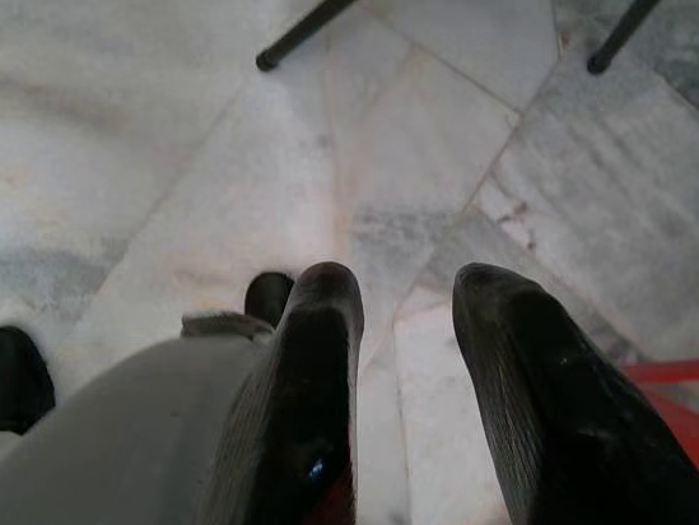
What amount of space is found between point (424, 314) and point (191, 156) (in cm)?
35.9

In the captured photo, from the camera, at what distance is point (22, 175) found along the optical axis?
24.94 inches

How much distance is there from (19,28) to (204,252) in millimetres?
363

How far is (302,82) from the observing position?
651 mm

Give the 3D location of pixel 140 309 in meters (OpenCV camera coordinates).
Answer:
(-0.260, 0.058, 0.641)

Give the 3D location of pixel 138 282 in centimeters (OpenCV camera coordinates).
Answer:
(-26.3, 2.4, 64.1)

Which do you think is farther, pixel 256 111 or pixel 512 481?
pixel 256 111

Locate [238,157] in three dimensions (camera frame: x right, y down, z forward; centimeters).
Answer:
(-14.0, -13.3, 64.7)

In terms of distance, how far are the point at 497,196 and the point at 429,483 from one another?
38.1 cm

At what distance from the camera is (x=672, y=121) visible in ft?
2.256

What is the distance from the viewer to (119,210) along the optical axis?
0.640m

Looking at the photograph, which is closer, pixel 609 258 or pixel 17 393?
pixel 17 393

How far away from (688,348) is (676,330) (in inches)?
1.14

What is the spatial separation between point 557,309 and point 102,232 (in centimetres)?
65.9

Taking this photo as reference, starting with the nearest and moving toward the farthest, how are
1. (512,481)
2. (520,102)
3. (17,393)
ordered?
(512,481) → (17,393) → (520,102)

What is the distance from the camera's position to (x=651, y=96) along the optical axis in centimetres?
68.4

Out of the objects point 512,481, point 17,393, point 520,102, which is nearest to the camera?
point 512,481

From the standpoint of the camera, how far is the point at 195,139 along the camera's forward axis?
644 mm

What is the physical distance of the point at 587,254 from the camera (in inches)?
26.75

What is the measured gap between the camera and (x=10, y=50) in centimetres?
63.4

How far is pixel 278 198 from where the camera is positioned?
0.652 meters

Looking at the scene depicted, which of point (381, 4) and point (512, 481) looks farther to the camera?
point (381, 4)

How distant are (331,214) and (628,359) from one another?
441 millimetres
